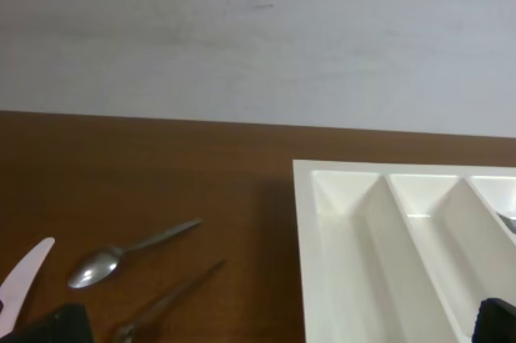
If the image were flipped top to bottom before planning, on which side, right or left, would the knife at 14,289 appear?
Left.
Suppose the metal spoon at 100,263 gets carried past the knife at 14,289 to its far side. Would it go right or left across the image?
Left.
